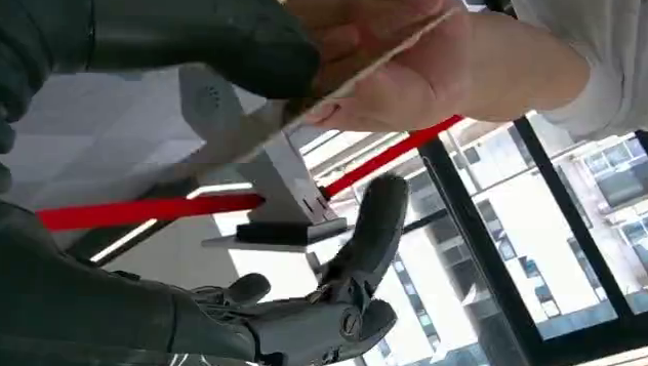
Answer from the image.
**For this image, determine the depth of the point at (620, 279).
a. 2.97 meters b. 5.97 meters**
a

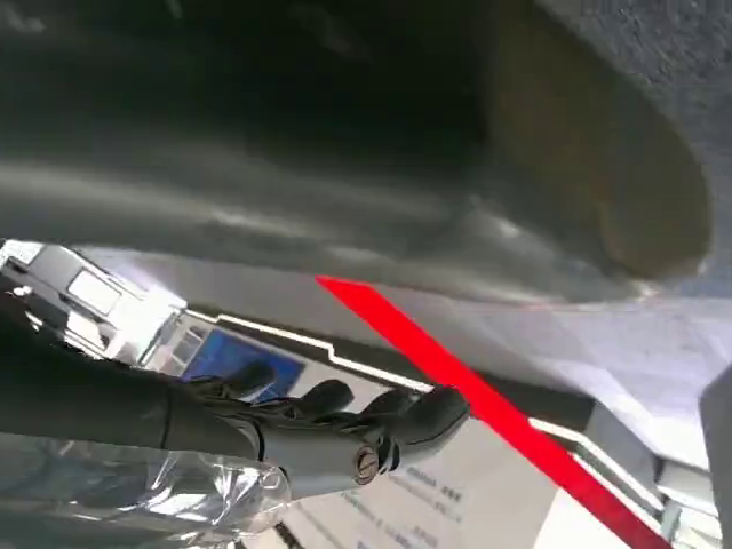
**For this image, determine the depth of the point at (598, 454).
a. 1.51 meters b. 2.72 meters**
b

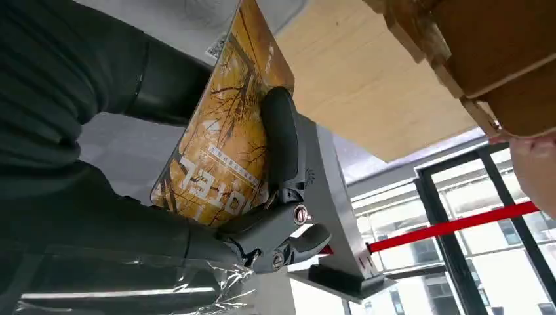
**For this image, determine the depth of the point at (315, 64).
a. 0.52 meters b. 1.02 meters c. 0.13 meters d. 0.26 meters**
d

